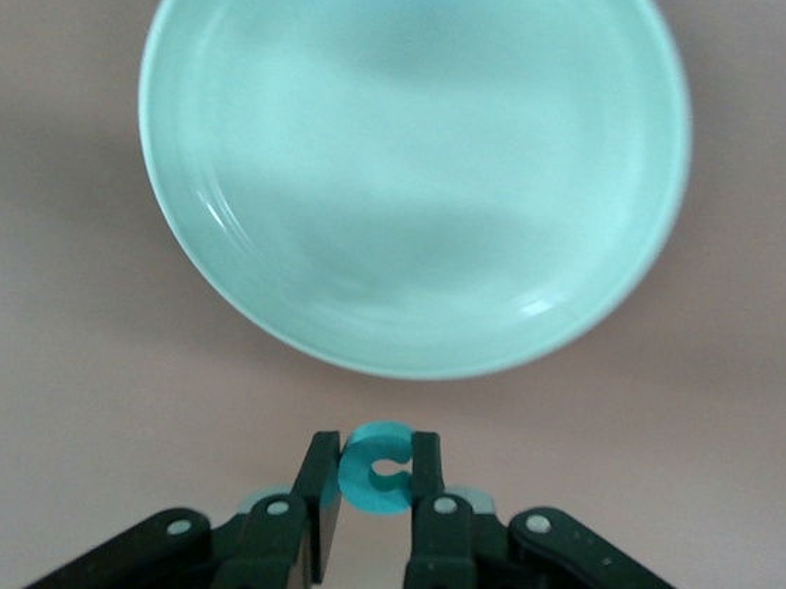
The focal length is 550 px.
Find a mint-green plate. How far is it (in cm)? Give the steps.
Pixel: (414, 122)
Opposite edges: (143, 144), (689, 144)
Span in the image = 689 - 143 = 546 px
True span ≈ 19.6 cm
Depth = focal length × true span / span in the image = 550 × 19.6 / 546 = 19.7 cm
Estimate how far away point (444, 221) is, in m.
0.234
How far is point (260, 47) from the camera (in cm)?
19.9
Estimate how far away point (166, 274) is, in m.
0.272
